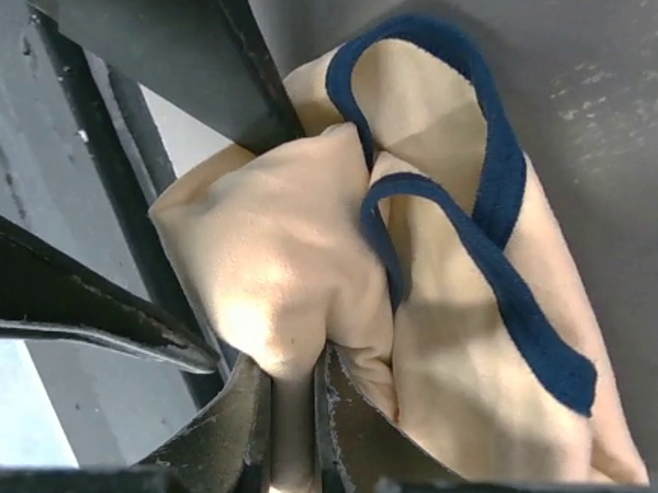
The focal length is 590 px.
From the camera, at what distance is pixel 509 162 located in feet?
0.34

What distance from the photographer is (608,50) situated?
4.08 inches

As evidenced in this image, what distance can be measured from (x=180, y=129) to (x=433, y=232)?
0.10 metres

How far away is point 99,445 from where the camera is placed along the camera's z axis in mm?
266

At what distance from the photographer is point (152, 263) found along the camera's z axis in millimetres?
218

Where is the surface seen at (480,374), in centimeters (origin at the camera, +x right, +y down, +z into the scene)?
(2.8, 2.4, 11.1)

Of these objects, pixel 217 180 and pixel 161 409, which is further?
pixel 161 409

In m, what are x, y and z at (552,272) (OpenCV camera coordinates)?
(0.039, 0.005, 0.104)

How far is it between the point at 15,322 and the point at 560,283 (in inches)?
3.44

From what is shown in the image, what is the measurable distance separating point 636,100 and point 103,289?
9.5 centimetres

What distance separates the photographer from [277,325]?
11.3 centimetres

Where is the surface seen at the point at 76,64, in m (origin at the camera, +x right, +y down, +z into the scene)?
(-0.091, -0.066, 0.214)

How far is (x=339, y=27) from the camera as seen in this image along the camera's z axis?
0.14 m

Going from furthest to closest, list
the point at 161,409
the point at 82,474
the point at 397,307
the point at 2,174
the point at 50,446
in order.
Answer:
the point at 50,446
the point at 2,174
the point at 161,409
the point at 397,307
the point at 82,474

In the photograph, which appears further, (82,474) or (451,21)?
(451,21)

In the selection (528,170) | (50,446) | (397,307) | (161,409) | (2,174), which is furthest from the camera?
(50,446)

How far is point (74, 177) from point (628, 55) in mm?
189

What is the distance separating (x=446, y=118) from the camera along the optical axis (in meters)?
0.12

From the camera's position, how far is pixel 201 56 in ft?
0.39

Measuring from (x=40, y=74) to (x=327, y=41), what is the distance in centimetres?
13.3

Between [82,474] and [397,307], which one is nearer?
[82,474]

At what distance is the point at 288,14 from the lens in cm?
14.2

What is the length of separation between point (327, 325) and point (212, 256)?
3.1 cm
